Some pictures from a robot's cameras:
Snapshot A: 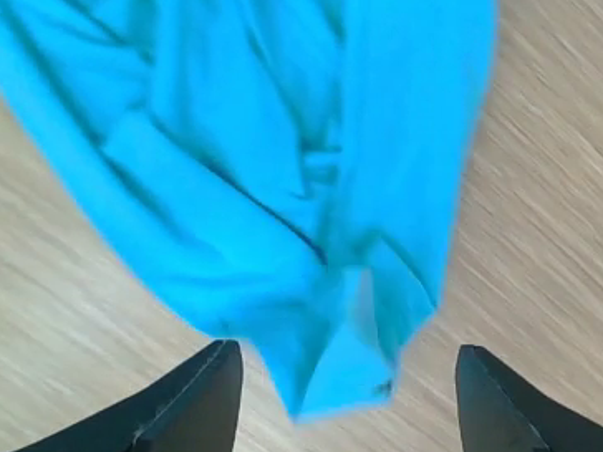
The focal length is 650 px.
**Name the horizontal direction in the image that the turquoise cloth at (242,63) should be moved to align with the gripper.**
Right.

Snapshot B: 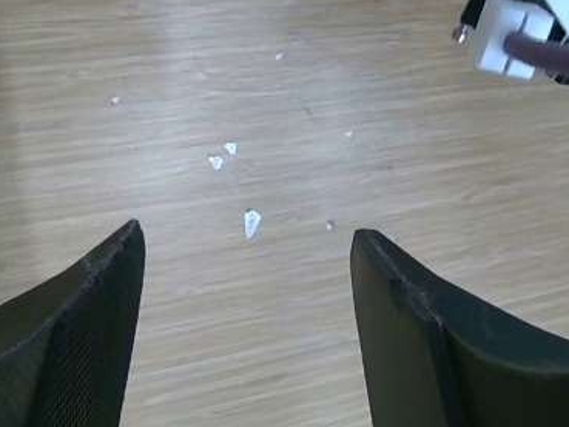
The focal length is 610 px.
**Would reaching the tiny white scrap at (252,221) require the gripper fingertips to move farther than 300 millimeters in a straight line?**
No.

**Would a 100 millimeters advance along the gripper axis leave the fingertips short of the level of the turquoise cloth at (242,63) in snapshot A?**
Yes.

